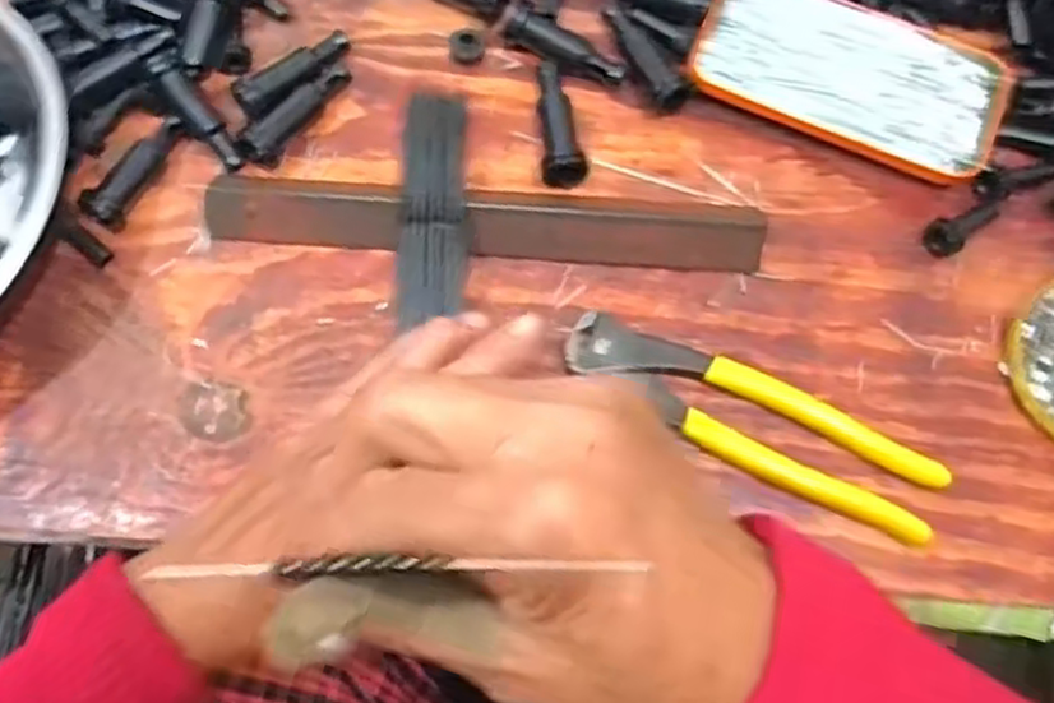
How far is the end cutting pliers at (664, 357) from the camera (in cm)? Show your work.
Edges: (576, 321), (942, 490)
Real size parallel to the image plane ≈ 17.7 cm
Size in pixels = √((942 − 576)² + (490 − 321)²) = 403 px
Focal length ≈ 920 px
Distance from the camera = focal length × real size ÷ size in pixels = 920 × 17.7 ÷ 403 = 40.4 cm
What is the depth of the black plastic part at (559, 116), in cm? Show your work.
Edges: (553, 62), (561, 188)
Real size parallel to the image plane ≈ 6.4 cm
Size in pixels = √((561 − 553)² + (188 − 62)²) = 126 px
Distance from the camera = focal length × real size ÷ size in pixels = 920 × 6.4 ÷ 126 = 46.7 cm
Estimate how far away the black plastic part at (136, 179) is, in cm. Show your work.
Edges: (175, 119), (97, 223)
Real size parallel to the image plane ≈ 6.5 cm
Size in pixels = √((175 − 97)² + (223 − 119)²) = 130 px
Distance from the camera = focal length × real size ÷ size in pixels = 920 × 6.5 ÷ 130 = 46.0 cm
